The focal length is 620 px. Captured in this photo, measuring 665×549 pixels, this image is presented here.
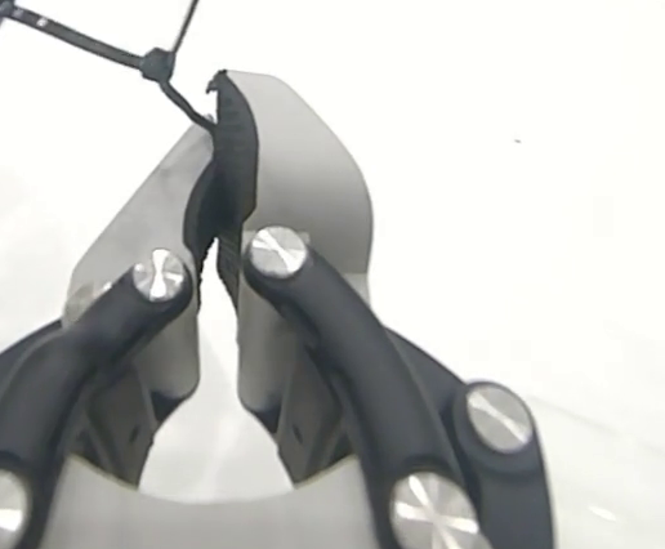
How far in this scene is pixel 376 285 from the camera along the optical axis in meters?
0.251

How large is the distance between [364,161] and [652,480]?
15.5 centimetres

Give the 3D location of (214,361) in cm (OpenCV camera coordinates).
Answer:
(-4.3, 2.9, 22.3)

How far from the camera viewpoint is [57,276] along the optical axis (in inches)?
9.21

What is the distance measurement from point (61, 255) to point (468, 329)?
167 mm

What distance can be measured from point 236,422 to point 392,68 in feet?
0.710

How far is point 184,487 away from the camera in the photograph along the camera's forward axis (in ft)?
0.655

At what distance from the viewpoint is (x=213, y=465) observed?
20.5cm

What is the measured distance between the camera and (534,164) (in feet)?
0.976

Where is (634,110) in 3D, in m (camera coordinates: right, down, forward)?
(0.159, -0.092, 0.325)

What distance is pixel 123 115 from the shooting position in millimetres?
287

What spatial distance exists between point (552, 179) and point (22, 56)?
0.974 ft

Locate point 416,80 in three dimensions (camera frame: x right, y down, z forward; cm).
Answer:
(5.0, -11.2, 32.6)

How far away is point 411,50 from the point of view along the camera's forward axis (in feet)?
1.118

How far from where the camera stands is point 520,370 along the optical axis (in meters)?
0.239

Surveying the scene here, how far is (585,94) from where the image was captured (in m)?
0.329
